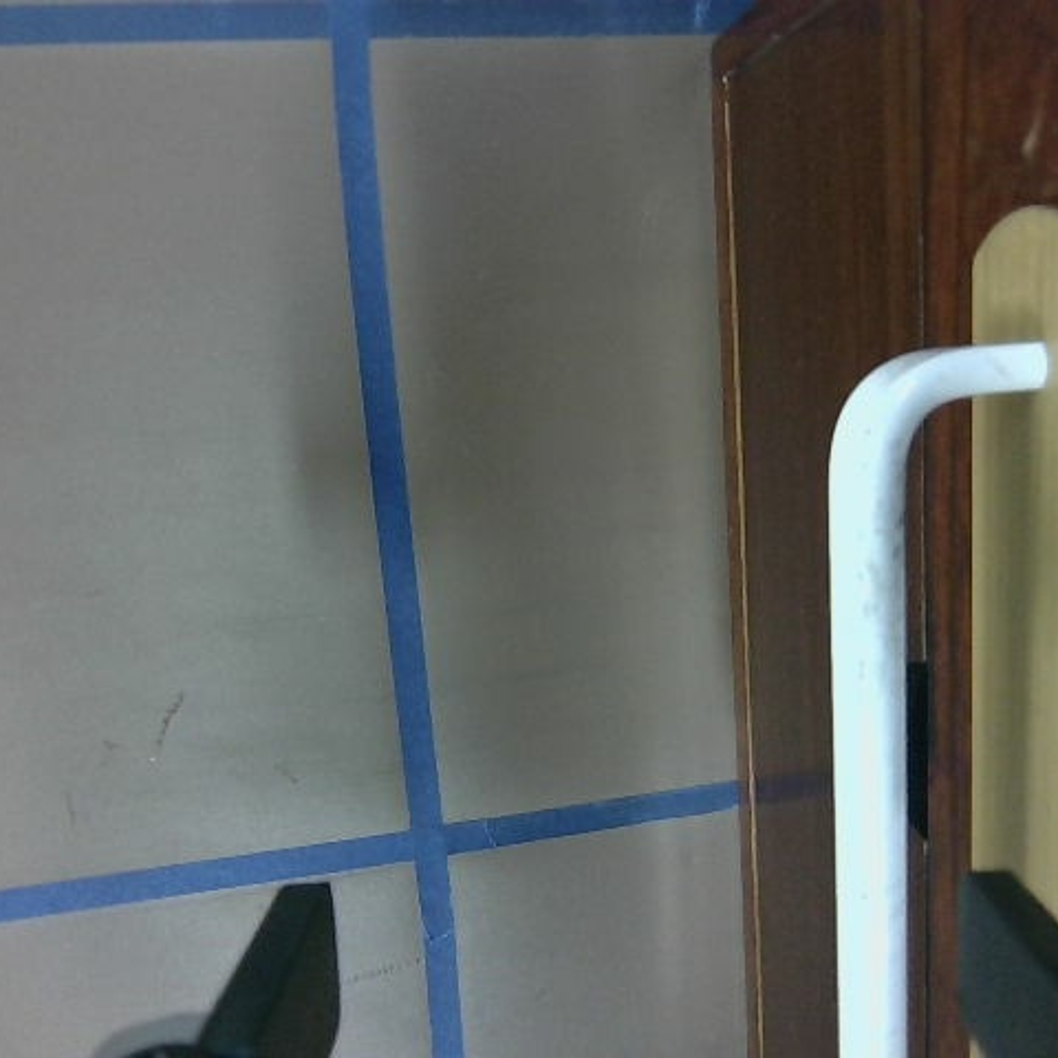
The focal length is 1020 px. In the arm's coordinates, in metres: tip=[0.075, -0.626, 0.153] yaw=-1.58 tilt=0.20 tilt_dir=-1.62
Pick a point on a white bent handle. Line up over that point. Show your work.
White bent handle: pixel (878, 419)
Where the gripper would land: (500, 661)
Offset right in the picture ≈ 0.038 m
Offset up in the picture ≈ 0.074 m
Picture right, in the arm's axes = (cos(yaw), sin(yaw)) = (cos(-1.58), sin(-1.58)) = (-0.009, -1.000)
Picture up, in the arm's axes = (-sin(yaw), cos(yaw)) = (1.000, -0.009)
Move = offset right * picture right + offset up * picture up = 0.038 * (-0.009, -1.000) + 0.074 * (1.000, -0.009) = (0.074, -0.039) m
Target = tip + move = (0.075, -0.626) + (0.074, -0.039) = (0.149, -0.665) m
Distance to move = sqrt(0.074^2 + (-0.039)^2) = 0.084 m
Lined up before the move (within 0.02 m)? 0.084 >= 0.02, so no
